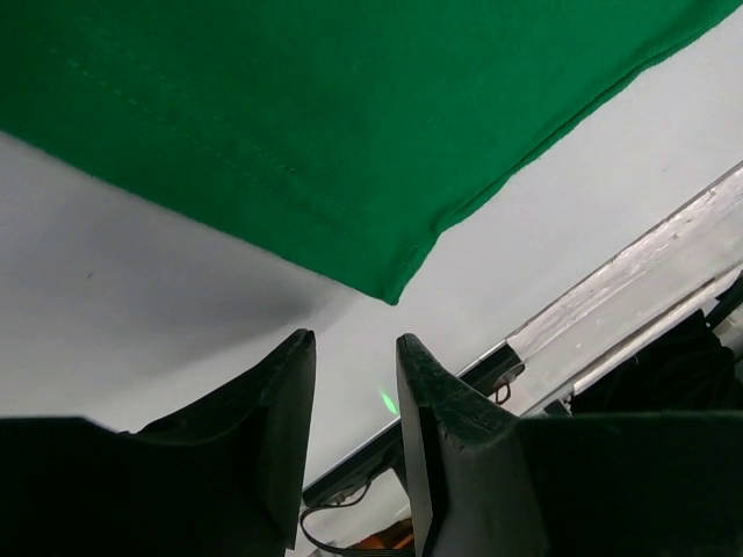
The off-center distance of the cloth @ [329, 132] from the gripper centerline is 4mm left.
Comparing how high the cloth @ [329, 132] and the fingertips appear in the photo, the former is higher.
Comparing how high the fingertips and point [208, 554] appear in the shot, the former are higher.
